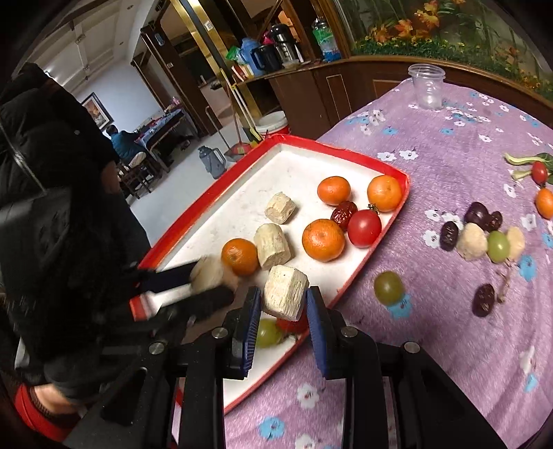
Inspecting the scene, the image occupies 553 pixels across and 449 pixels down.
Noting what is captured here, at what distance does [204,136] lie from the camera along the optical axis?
335.9 cm

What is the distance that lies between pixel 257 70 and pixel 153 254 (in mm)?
1604

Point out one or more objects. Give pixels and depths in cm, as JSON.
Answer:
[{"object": "purple flowered cloth", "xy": [449, 145], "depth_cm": 21.4}, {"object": "green grape", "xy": [388, 287], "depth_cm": 14.0}, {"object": "red tomato", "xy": [364, 228], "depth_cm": 16.6}, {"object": "pale cut chunk", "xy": [285, 292], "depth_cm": 11.2}]

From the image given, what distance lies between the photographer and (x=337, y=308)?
0.163m

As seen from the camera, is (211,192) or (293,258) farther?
(211,192)

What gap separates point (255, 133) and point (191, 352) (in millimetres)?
2162

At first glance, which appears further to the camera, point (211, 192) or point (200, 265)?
point (211, 192)

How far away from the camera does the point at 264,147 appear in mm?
287

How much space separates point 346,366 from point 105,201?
56.4 cm

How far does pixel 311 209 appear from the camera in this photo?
22.5 centimetres

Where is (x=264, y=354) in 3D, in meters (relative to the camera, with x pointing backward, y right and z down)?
(-0.157, -0.015, 0.097)

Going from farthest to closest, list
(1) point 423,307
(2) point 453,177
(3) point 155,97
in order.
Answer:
(3) point 155,97, (2) point 453,177, (1) point 423,307

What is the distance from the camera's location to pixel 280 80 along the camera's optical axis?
1.199m

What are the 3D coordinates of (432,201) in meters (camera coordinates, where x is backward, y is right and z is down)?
(-0.182, 0.160, -0.039)

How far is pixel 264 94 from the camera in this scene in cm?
170.0

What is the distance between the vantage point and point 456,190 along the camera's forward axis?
0.175m

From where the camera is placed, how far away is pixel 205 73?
3650mm

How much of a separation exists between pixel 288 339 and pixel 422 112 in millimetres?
429
